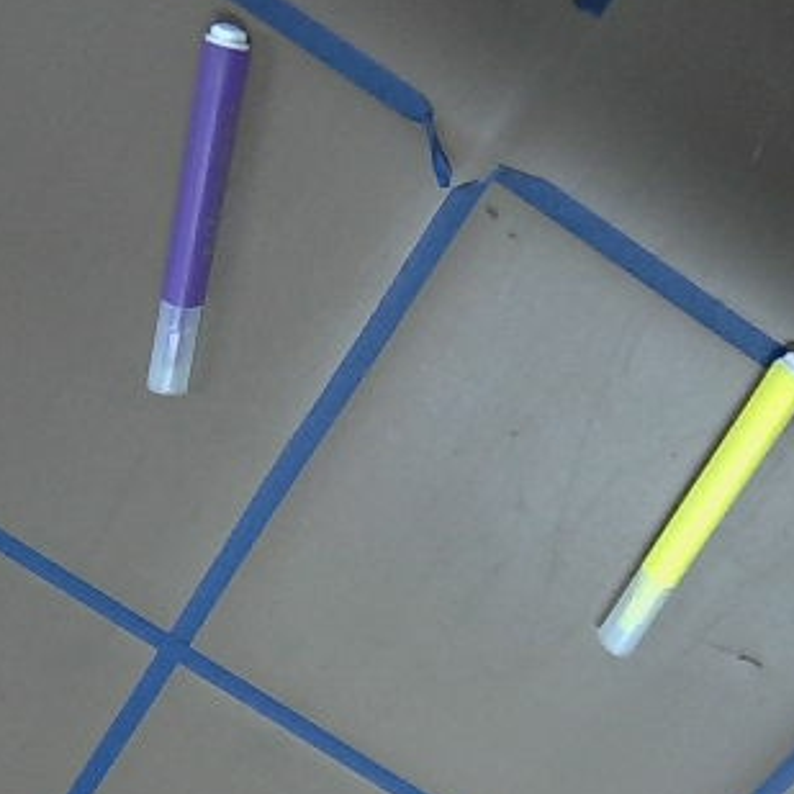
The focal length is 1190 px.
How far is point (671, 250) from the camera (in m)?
0.414
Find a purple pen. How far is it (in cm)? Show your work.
Location: (222, 75)
Edge pixels: (166, 395), (230, 25)
Size in pixels = sqrt((230 - 166)^2 + (395 - 25)^2) = 375 px
True size ≈ 13.6 cm
Distance from the camera = focal length * true size / size in pixels = 1190 * 13.6 / 375 = 43.2 cm
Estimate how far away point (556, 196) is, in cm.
41.2
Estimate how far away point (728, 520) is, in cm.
44.9
